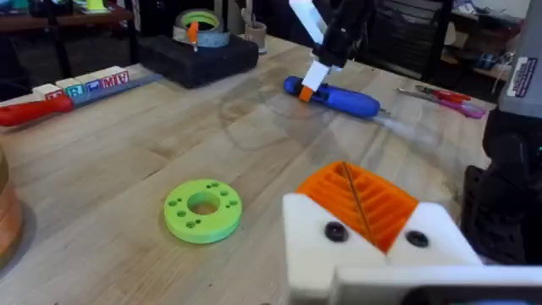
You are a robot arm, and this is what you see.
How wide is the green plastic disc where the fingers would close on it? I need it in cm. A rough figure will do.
Approx. 9 centimetres
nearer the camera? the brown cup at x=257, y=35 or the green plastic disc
The green plastic disc
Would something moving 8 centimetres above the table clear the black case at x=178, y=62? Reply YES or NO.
YES
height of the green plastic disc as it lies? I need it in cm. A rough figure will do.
Approx. 2 centimetres
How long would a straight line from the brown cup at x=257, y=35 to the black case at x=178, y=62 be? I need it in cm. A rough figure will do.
Approx. 31 centimetres
